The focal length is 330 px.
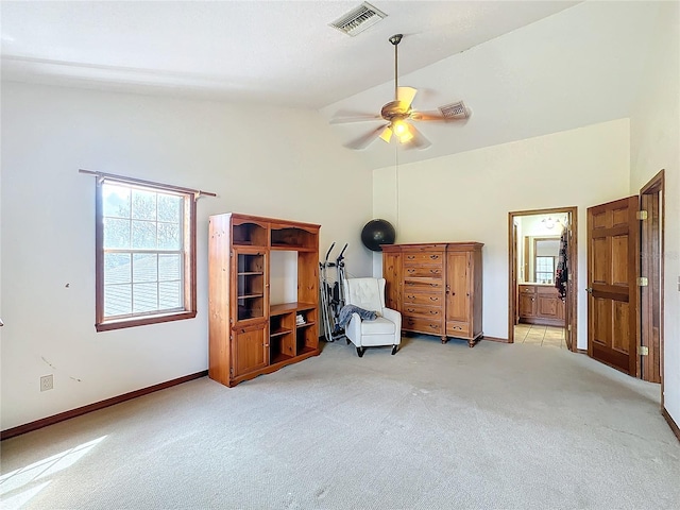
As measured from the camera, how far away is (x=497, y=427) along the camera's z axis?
8.52 ft

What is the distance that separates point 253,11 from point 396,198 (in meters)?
4.50

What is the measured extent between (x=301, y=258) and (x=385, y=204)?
7.99 ft

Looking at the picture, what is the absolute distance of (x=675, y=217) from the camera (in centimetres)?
254

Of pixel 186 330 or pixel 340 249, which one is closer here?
pixel 186 330

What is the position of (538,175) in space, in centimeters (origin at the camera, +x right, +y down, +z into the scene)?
(303, -121, 499)

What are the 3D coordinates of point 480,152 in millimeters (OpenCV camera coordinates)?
(2347, -1709, 5438)

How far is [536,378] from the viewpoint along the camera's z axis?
12.0ft

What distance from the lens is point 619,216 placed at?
398cm

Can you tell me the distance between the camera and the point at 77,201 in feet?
9.11

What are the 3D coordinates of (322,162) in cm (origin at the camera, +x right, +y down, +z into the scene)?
(-29, -152, 534)

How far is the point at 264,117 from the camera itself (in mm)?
4293

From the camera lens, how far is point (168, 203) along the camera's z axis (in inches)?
138

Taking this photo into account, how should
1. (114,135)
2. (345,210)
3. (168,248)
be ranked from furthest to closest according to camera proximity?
(345,210), (168,248), (114,135)

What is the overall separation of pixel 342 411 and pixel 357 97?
13.0 feet

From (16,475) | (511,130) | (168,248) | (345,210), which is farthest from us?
(345,210)

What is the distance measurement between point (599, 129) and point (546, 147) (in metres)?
0.63

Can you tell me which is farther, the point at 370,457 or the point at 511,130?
the point at 511,130

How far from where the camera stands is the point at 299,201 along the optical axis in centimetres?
493

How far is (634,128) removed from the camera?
158 inches

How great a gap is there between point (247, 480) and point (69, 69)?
10.3 feet

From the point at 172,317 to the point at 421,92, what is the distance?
402 centimetres

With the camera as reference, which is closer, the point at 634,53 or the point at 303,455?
the point at 303,455
